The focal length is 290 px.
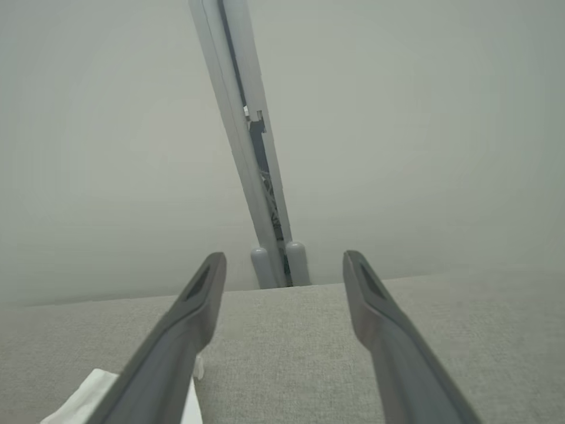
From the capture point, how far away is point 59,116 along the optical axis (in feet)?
1.57

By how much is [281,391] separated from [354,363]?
0.07 metres

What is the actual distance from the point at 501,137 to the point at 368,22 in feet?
0.89

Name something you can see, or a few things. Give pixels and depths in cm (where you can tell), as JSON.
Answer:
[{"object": "grey metal post", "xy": [252, 176], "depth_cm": 53.3}, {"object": "white sleeve", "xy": [92, 397]}]

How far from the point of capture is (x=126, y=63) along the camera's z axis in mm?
436

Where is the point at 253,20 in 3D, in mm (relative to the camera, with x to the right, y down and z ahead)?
(-40, -269, 408)

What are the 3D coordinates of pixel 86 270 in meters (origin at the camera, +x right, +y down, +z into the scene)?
(-0.443, 0.132, 0.650)

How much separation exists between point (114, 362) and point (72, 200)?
407mm

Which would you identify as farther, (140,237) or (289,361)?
(140,237)

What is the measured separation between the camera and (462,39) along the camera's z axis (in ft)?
1.28

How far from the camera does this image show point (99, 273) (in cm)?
65.4

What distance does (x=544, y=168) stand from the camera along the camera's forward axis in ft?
1.53

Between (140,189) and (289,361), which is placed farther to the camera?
(140,189)

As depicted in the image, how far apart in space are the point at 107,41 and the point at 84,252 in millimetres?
433

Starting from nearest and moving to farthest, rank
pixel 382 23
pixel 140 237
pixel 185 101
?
pixel 382 23 < pixel 185 101 < pixel 140 237

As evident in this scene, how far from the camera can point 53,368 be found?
0.28 m

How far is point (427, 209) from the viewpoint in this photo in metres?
0.53

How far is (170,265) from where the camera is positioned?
0.64m
